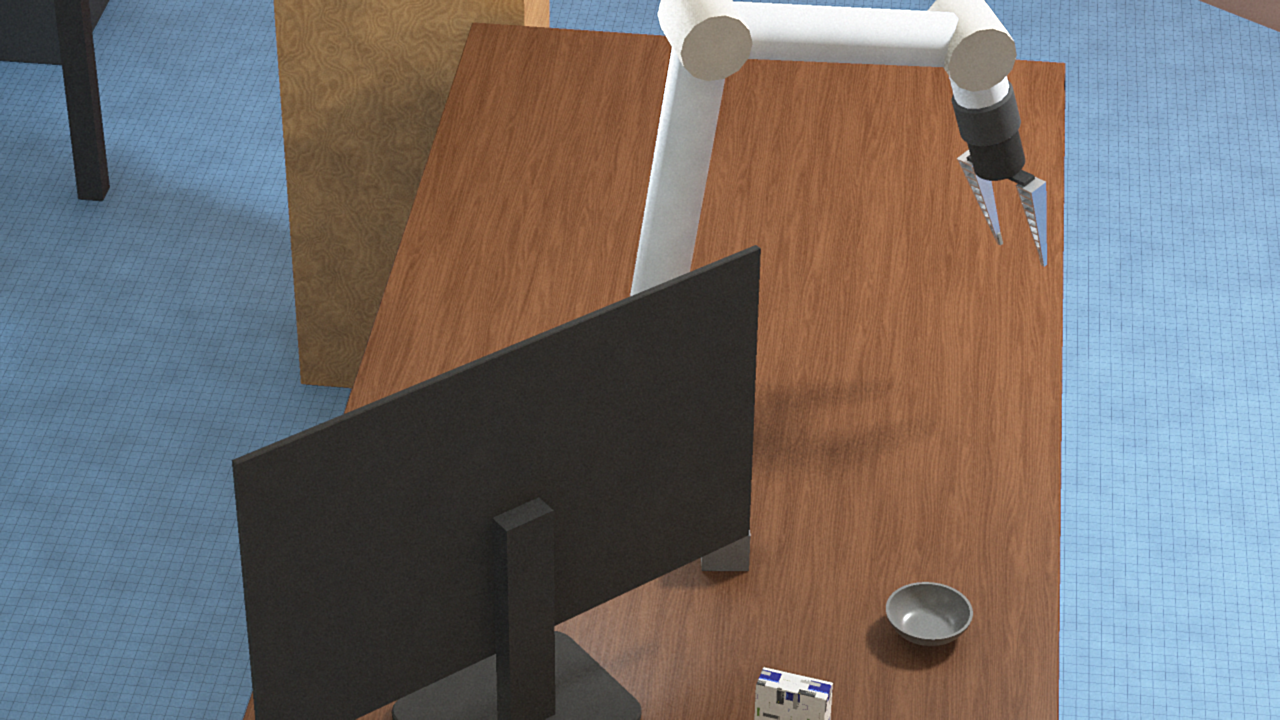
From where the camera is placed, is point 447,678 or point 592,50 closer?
point 447,678

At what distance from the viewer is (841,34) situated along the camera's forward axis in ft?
10.511

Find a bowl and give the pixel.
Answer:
(929, 613)

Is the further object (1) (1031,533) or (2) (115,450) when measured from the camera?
(2) (115,450)

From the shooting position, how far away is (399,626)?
2.923 metres

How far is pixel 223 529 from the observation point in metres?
4.435

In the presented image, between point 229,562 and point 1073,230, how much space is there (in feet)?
5.246

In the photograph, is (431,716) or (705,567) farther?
(705,567)

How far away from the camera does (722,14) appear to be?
3.126 metres

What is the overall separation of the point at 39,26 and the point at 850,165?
2.053m

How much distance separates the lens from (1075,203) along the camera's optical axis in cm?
516.4

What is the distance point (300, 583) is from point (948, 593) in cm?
77.6

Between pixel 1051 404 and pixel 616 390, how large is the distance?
2.583 feet

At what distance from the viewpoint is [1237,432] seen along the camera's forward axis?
182.97 inches

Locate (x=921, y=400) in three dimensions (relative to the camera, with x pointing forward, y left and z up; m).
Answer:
(3.549, -0.332, -0.048)

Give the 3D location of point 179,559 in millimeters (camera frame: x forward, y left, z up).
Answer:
(4379, 670, -290)

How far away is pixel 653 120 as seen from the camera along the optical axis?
13.282 ft

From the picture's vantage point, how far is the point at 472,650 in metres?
3.006
